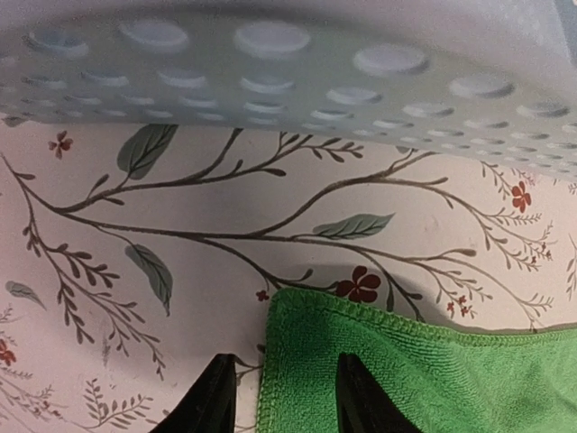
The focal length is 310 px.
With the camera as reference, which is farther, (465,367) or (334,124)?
(465,367)

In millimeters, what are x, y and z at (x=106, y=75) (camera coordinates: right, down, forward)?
(-31, -24, 44)

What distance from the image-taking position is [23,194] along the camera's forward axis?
0.305ft

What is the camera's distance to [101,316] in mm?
97

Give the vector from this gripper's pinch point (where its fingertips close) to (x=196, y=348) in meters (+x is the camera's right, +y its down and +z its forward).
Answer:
(-0.033, -0.002, 0.007)

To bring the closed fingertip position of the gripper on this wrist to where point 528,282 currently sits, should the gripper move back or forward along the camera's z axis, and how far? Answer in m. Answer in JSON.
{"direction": "forward", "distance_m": 0.022}

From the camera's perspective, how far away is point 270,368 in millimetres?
102

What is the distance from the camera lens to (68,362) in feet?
0.313

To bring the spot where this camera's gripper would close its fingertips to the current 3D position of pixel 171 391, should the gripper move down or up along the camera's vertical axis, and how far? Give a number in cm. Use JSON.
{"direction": "down", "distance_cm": 1.7}

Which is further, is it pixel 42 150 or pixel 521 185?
pixel 521 185

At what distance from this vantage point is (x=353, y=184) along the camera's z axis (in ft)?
0.346

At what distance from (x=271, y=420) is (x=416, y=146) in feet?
0.378

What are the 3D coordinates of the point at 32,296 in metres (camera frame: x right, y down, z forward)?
(-0.105, 0.035, 0.094)

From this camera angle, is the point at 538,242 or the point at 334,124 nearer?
the point at 334,124

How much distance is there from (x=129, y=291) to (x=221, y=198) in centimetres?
4.8

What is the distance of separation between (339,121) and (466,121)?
3.0 cm

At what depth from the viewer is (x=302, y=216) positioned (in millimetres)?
104

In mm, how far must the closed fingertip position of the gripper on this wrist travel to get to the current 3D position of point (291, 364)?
9

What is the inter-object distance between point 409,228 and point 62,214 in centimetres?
13.1

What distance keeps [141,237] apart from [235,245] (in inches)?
1.31

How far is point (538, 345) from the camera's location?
0.374 ft

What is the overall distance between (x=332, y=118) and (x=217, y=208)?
0.050 meters

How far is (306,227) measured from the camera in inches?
4.10

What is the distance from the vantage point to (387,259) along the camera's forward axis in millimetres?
107

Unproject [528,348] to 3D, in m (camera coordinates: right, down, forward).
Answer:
(0.125, 0.070, 0.113)
